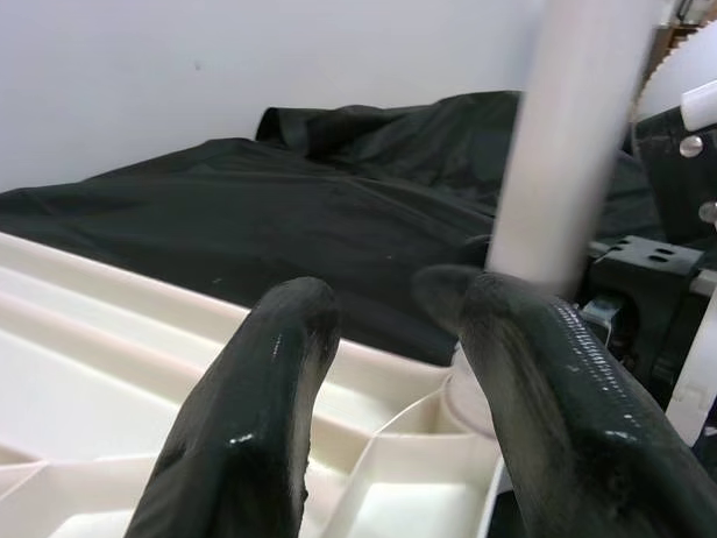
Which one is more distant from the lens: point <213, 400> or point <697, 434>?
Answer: point <697, 434>
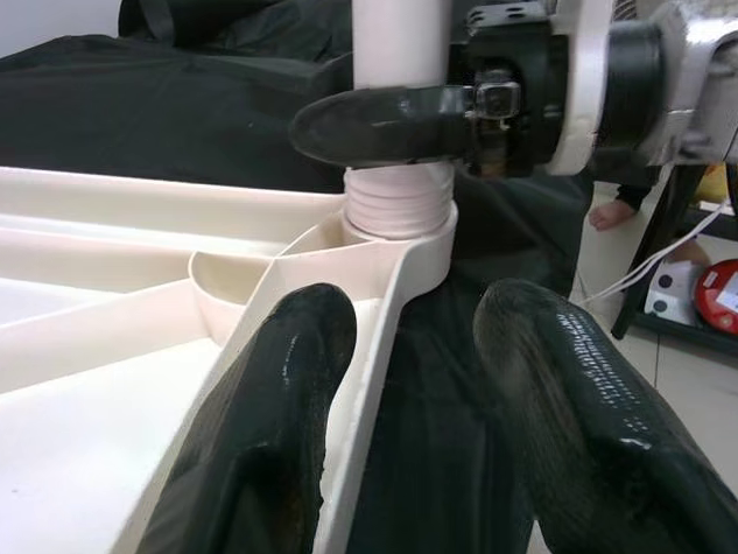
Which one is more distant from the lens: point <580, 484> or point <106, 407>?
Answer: point <106, 407>
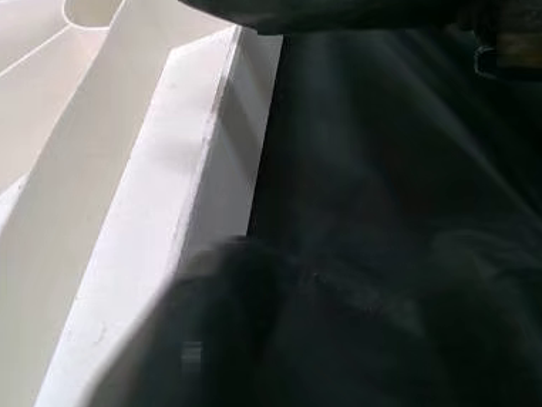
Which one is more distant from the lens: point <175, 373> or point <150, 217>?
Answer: point <150, 217>
